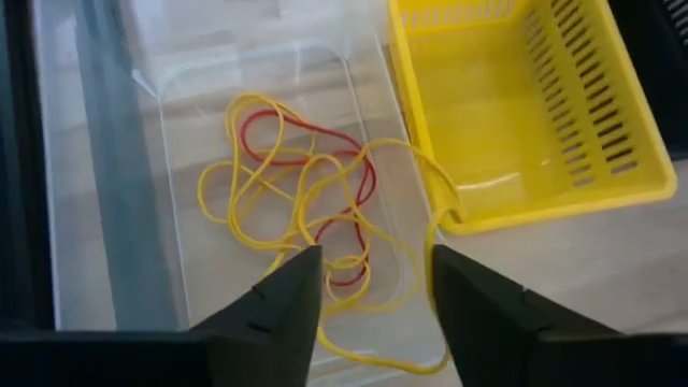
- If every pixel's y were replaced by height minus y, which side would the black basket at (650, 19) land on, right or left?
- right
- Which way should the gripper drift, right or left, to steer clear of the yellow basket at (529, 116)?
- left
